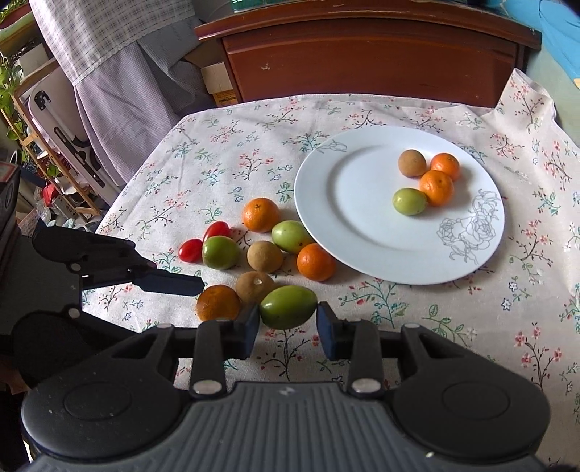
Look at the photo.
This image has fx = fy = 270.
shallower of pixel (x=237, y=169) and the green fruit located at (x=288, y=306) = green fruit located at (x=288, y=306)
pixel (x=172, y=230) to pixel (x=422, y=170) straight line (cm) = 27.1
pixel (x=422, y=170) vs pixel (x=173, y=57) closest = pixel (x=422, y=170)
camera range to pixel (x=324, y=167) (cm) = 26.4
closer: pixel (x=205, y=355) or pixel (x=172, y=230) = pixel (x=205, y=355)
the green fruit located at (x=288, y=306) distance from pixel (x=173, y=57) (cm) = 60.9
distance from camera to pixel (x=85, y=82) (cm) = 42.3
